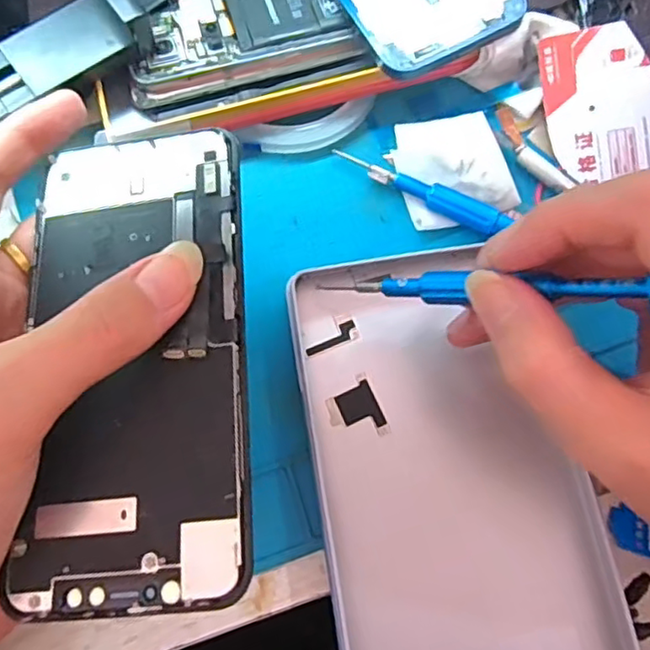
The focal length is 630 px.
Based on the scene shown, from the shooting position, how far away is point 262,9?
0.870ft

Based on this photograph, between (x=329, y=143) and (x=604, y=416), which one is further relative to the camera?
(x=329, y=143)

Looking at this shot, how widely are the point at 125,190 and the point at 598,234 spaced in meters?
0.147

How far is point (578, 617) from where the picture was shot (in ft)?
0.808

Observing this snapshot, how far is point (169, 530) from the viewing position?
0.178m

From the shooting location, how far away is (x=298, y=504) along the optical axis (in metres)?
0.246

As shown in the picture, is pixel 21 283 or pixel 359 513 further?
pixel 359 513

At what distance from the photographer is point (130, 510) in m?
0.181

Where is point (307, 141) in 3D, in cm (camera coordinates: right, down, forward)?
(-0.8, -8.4, 27.3)

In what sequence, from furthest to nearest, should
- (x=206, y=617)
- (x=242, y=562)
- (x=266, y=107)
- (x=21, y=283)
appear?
(x=266, y=107)
(x=206, y=617)
(x=21, y=283)
(x=242, y=562)

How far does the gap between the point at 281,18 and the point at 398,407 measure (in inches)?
6.87

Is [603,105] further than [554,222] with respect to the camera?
Yes

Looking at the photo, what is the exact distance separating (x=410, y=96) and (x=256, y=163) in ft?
0.257

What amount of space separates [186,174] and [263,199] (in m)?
0.067

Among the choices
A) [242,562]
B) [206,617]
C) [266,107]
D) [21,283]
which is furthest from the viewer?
[266,107]

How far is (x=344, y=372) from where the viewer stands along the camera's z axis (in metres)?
0.256

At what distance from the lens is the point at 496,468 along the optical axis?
0.837 feet

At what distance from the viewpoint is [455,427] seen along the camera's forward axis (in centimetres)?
25.6

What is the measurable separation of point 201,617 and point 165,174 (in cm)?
15.6

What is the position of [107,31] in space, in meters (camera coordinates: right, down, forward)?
(-0.090, -0.121, 0.242)

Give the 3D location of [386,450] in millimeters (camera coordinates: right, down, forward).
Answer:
(24, 46, 254)

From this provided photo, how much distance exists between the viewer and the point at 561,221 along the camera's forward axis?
0.579 feet

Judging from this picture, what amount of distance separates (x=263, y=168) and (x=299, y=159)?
0.017m
